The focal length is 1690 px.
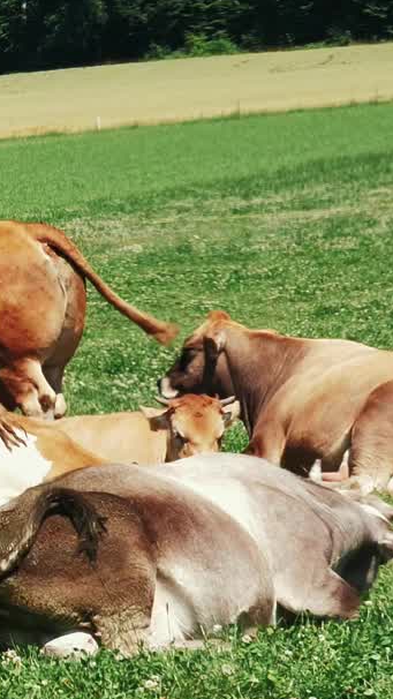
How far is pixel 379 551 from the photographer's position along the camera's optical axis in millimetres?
8800

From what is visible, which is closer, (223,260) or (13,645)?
(13,645)

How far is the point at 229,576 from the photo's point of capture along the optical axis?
7.56 m

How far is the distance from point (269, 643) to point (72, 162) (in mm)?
42789

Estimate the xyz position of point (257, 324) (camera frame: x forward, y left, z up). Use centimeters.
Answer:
(1882, -68, 28)

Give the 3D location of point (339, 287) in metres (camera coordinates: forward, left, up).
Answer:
(21.33, -1.80, 0.78)

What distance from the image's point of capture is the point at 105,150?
5331 centimetres

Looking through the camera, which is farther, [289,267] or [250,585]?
[289,267]

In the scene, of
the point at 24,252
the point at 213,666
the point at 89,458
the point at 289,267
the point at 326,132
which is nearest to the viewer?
the point at 213,666

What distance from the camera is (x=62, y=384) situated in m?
15.1

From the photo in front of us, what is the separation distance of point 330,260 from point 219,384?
37.5 ft

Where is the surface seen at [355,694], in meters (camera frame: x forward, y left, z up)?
(6.88, -0.64, -1.39)

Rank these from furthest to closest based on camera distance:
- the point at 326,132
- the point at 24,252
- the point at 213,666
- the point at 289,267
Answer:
the point at 326,132 > the point at 289,267 > the point at 24,252 > the point at 213,666

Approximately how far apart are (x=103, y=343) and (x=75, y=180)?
24.8 m

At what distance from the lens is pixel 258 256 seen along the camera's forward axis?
25512 millimetres

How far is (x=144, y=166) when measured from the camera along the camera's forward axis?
4606 centimetres

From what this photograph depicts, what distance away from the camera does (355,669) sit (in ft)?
23.4

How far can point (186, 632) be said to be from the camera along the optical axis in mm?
7486

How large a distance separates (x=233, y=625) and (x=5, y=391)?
6.27 metres

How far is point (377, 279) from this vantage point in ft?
71.7

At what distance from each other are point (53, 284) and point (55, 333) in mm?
409

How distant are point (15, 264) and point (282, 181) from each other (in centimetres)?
2542

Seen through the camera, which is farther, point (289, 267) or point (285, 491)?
point (289, 267)
